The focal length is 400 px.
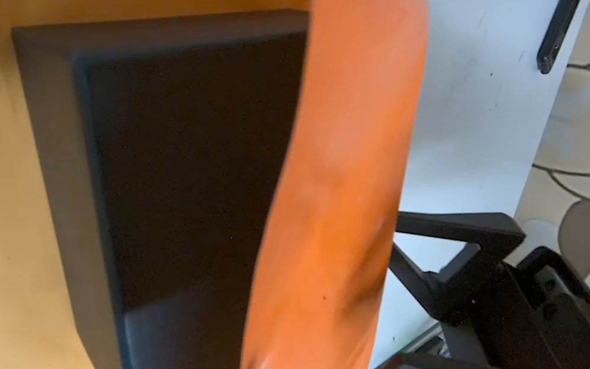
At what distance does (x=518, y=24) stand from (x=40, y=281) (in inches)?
17.36

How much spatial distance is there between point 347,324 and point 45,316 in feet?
0.411

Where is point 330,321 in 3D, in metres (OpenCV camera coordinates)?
(0.010, 0.040, 0.130)

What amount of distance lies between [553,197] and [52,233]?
0.694 metres

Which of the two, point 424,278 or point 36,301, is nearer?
point 36,301

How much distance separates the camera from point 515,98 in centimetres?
46.7

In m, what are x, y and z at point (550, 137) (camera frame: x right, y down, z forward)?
(0.373, -0.066, 0.644)

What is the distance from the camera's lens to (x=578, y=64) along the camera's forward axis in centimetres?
60.9

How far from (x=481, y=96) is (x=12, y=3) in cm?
39.0

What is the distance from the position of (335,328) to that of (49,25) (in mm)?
133

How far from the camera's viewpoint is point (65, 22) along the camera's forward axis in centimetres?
12.8

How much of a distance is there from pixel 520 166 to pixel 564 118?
130 millimetres

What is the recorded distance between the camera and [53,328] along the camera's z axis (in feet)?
0.538

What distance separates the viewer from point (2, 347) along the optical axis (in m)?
0.150

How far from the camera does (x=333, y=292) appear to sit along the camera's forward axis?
0.128 m

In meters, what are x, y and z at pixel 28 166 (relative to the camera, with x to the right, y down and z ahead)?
(-0.098, -0.006, 0.135)

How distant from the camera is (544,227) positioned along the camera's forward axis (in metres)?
0.667

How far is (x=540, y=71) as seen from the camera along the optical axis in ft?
1.613

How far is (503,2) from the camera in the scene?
0.367 m
